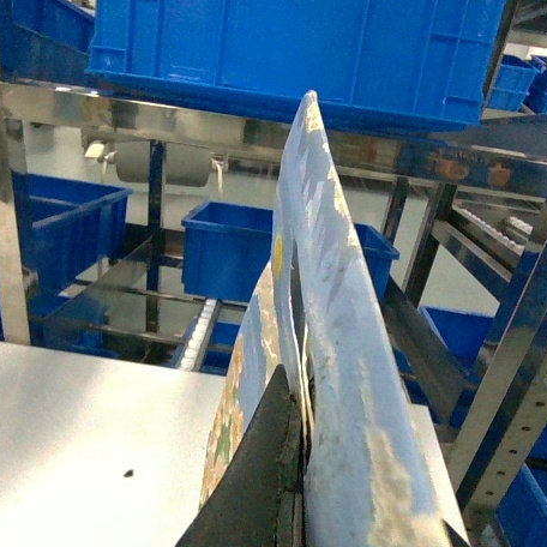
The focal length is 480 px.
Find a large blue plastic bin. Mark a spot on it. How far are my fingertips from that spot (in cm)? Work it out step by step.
Where the fingertips would meet: pixel (299, 376), depth ≈ 10.1 cm
Large blue plastic bin: pixel (392, 48), depth ≈ 46.7 cm
Ahead = object depth - fingertip depth = 46.7 - 10.1 = 36.6 cm
Right of the fingertips ≈ 12.4 cm
Down from the fingertips ≈ -23.8 cm
Straight-line distance = √(ahead² + right² + down²) = √(36.6² + 12.4² + (-23.8)²) = 45.4 cm
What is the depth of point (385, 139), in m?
0.491
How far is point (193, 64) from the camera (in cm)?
48.2
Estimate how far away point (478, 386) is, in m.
0.657
